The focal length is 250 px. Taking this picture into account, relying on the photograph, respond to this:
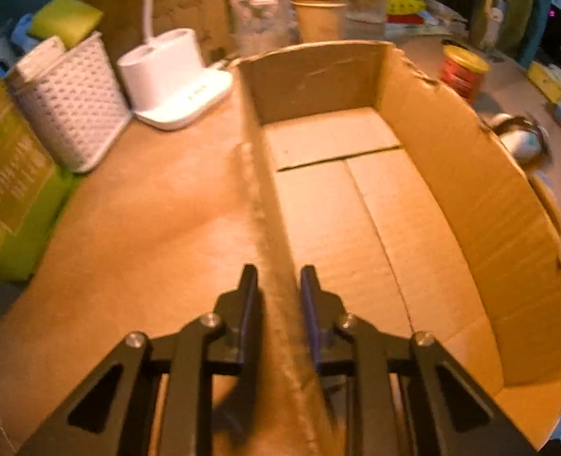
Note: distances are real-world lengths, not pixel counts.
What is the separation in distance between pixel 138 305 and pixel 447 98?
23.6cm

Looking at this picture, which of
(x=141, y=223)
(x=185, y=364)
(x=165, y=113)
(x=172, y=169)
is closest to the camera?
(x=185, y=364)

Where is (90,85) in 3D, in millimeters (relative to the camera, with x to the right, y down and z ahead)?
(-181, -131, 157)

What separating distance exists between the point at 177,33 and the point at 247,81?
5.81 inches

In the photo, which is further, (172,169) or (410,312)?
(172,169)

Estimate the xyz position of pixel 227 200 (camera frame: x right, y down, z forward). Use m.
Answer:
(-0.036, -0.018, 0.169)

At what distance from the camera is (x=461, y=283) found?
0.124m

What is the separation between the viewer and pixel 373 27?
0.236 metres

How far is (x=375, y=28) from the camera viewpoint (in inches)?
9.36

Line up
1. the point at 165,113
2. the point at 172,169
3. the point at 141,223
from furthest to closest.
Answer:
the point at 165,113
the point at 172,169
the point at 141,223

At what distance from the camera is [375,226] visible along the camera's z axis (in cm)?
14.8

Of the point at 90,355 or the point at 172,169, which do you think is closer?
the point at 90,355

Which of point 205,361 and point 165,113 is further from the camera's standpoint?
point 165,113

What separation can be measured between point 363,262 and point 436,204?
73 mm

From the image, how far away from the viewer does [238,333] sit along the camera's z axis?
3.00 inches

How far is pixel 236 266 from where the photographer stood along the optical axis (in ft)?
0.478

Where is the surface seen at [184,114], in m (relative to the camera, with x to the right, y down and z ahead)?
(-0.090, -0.105, 0.205)

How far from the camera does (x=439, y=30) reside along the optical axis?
333mm

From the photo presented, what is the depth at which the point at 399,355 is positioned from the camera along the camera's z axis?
0.065 metres

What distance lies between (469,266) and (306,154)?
141 mm

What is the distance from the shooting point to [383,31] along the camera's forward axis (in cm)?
24.8

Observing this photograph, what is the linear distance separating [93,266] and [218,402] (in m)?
0.130

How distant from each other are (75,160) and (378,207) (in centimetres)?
26.8
